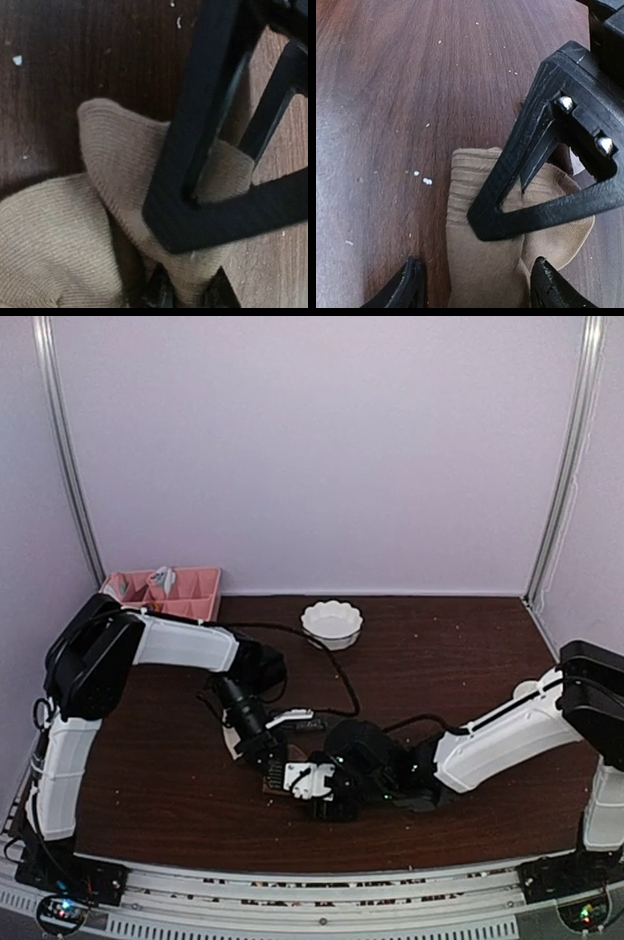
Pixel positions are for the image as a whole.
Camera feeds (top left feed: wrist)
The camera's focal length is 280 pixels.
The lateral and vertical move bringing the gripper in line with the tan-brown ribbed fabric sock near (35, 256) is 1.8 inches to the left and 0.9 inches up.
